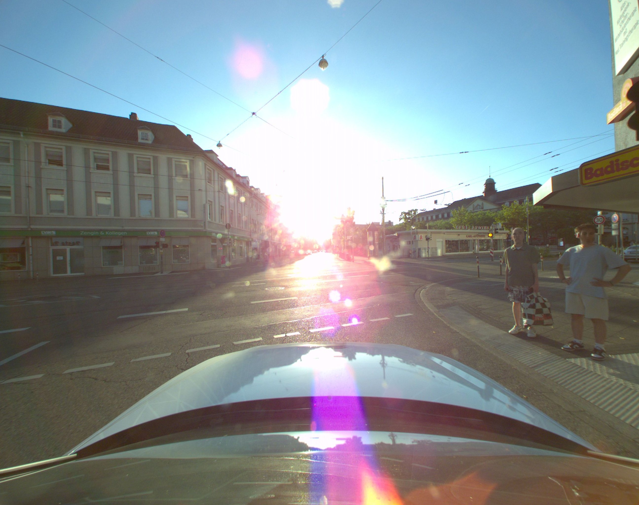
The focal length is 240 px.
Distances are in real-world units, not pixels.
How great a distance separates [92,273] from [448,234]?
4237cm

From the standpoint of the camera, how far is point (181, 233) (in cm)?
2215

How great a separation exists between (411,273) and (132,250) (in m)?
23.1

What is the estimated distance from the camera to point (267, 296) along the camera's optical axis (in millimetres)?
8032

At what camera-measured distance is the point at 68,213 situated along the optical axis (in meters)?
19.4

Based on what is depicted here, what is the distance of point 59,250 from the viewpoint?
763 inches

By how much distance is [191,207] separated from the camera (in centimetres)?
2295

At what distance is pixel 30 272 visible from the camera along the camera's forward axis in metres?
18.4

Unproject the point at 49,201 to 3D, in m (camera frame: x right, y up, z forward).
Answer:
(-21.87, 3.88, 19.07)

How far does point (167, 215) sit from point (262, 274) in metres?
13.1

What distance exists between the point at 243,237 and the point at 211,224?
844 cm

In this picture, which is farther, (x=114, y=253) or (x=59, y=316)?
(x=114, y=253)

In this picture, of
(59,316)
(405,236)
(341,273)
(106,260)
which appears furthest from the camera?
(405,236)

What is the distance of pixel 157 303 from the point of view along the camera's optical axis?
7.40m

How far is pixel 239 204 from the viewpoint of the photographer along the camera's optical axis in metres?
33.7

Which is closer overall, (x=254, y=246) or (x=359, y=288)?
(x=359, y=288)

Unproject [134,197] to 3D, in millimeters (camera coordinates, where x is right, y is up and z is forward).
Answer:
(-16712, 4699, 21150)

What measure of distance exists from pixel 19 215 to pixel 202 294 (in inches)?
845

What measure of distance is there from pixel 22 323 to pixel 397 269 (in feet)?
52.1

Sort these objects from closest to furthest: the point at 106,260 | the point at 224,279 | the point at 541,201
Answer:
the point at 541,201 < the point at 224,279 < the point at 106,260

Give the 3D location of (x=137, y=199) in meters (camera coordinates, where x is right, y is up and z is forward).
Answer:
(-16.64, 4.55, 21.30)

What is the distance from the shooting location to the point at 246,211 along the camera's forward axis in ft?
120

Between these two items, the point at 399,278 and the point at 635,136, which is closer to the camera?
the point at 635,136
